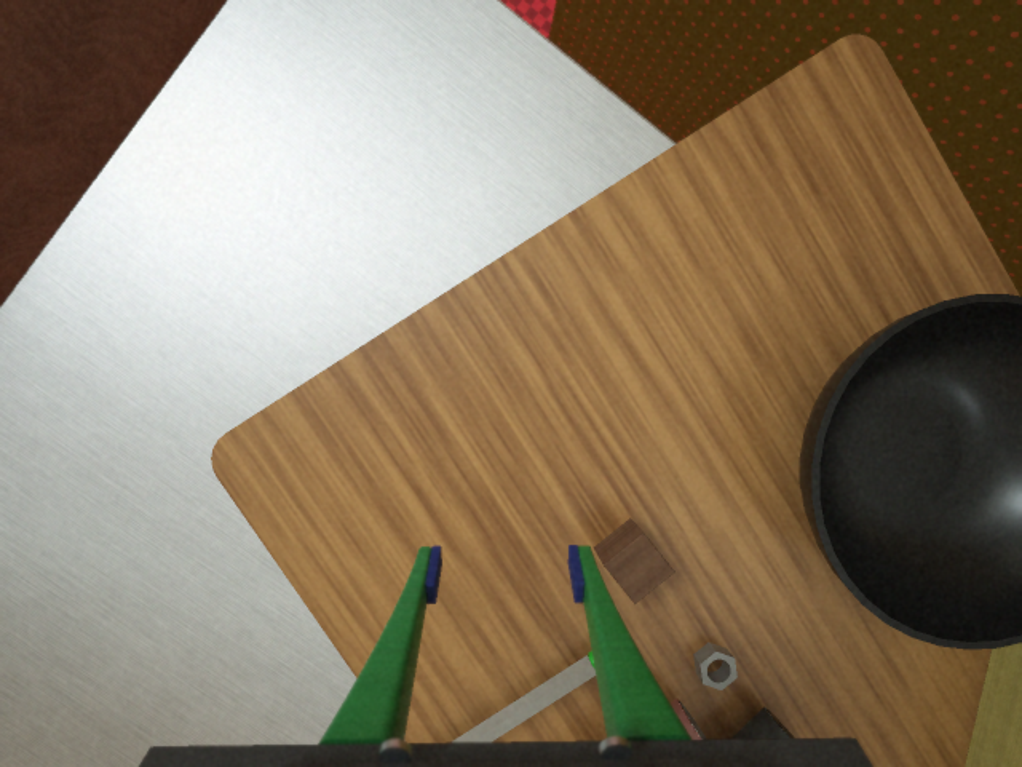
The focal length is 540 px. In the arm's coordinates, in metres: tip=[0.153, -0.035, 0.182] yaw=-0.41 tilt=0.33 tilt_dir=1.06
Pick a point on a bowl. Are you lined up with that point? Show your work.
Bowl: pixel (926, 473)
Going straight down, the gripper lands at: (497, 472)
Error right in the picture ~ 0.198 m
Error up in the picture ~ -0.003 m
Picture right, in the arm's axes = (cos(yaw), sin(yaw)) = (cos(-0.41), sin(-0.41)) = (0.917, -0.399)
Picture up, in the arm's axes = (-sin(yaw), cos(yaw)) = (0.399, 0.917)
Move = error right * picture right + error up * picture up = 0.198 * (0.917, -0.399) + (-0.003) * (0.399, 0.917) = (0.180, -0.082) m
New position = tip + move = (0.153, -0.035) + (0.180, -0.082) = (0.333, -0.117) m
Distance to move = sqrt(0.180**2 + (-0.082)**2) = 0.198 m
Lined up (within 0.02 m)? 0.198 >= 0.02, so no
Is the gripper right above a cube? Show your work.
Cube: pixel (633, 561)
Going straight down, the gripper lands at: (497, 472)
Error right in the picture ~ 0.056 m
Error up in the picture ~ -0.034 m
Picture right, in the arm's axes = (cos(yaw), sin(yaw)) = (cos(-0.41), sin(-0.41)) = (0.917, -0.399)
Picture up, in the arm's axes = (-sin(yaw), cos(yaw)) = (0.399, 0.917)
Move = error right * picture right + error up * picture up = 0.056 * (0.917, -0.399) + (-0.034) * (0.399, 0.917) = (0.038, -0.054) m
New position = tip + move = (0.153, -0.035) + (0.038, -0.054) = (0.191, -0.089) m
Distance to move = sqrt(0.038**2 + (-0.054)**2) = 0.066 m
Lined up (within 0.02 m)? 0.066 >= 0.02, so no
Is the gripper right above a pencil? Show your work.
Pencil: pixel (532, 702)
Going straight down, the gripper lands at: (497, 472)
Error right in the picture ~ 0.015 m
Error up in the picture ~ -0.102 m
Picture right, in the arm's axes = (cos(yaw), sin(yaw)) = (cos(-0.41), sin(-0.41)) = (0.917, -0.399)
Picture up, in the arm's axes = (-sin(yaw), cos(yaw)) = (0.399, 0.917)
Move = error right * picture right + error up * picture up = 0.015 * (0.917, -0.399) + (-0.102) * (0.399, 0.917) = (-0.027, -0.100) m
New position = tip + move = (0.153, -0.035) + (-0.027, -0.100) = (0.126, -0.135) m
Distance to move = sqrt((-0.027)**2 + (-0.100)**2) = 0.104 m
Lined up (within 0.02 m)? 0.104 >= 0.02, so no
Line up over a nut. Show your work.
Nut: pixel (722, 673)
Going straight down, the gripper lands at: (497, 472)
Error right in the picture ~ 0.103 m
Error up in the picture ~ -0.095 m
Picture right, in the arm's axes = (cos(yaw), sin(yaw)) = (cos(-0.41), sin(-0.41)) = (0.917, -0.399)
Picture up, in the arm's axes = (-sin(yaw), cos(yaw)) = (0.399, 0.917)
Move = error right * picture right + error up * picture up = 0.103 * (0.917, -0.399) + (-0.095) * (0.399, 0.917) = (0.057, -0.128) m
New position = tip + move = (0.153, -0.035) + (0.057, -0.128) = (0.210, -0.163) m
Distance to move = sqrt(0.057**2 + (-0.128)**2) = 0.140 m
Already lined up (within 0.02 m)? 0.140 >= 0.02, so no
